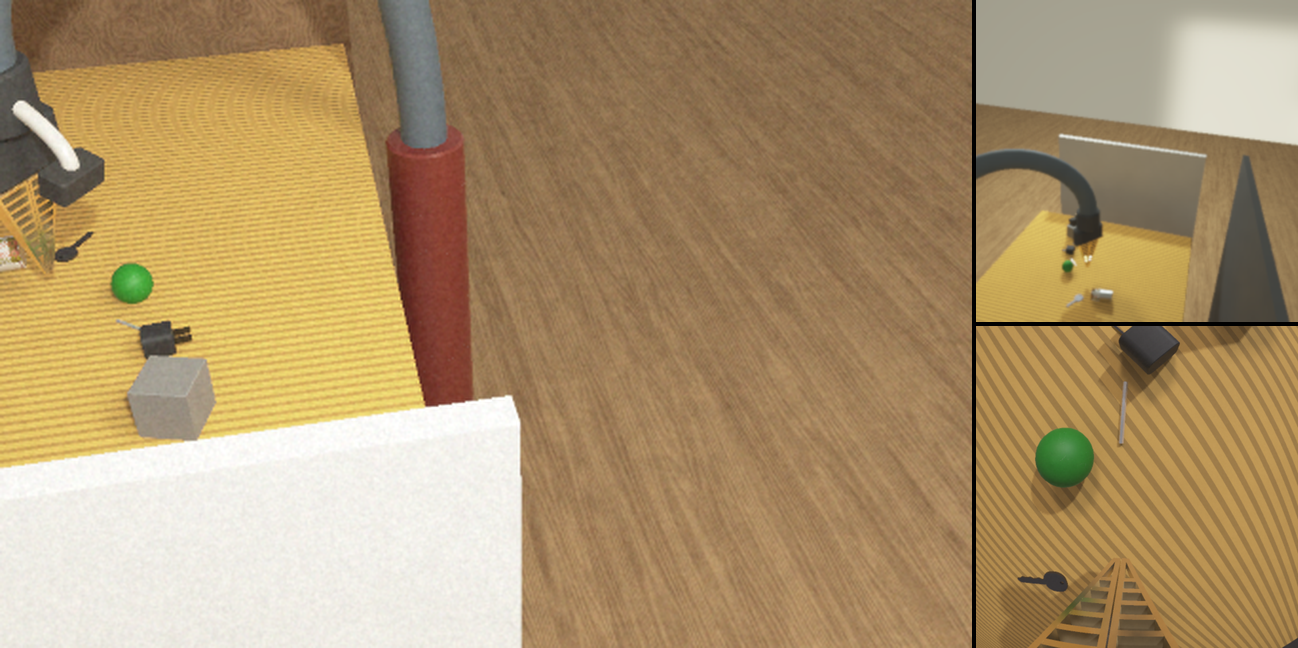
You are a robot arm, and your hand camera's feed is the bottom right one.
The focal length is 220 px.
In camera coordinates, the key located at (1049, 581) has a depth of 0.18m.
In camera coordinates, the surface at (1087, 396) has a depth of 0.14m.
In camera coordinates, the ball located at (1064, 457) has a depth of 0.11m.
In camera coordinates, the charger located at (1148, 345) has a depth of 0.11m.
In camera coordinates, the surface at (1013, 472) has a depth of 0.16m.
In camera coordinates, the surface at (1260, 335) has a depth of 0.12m.
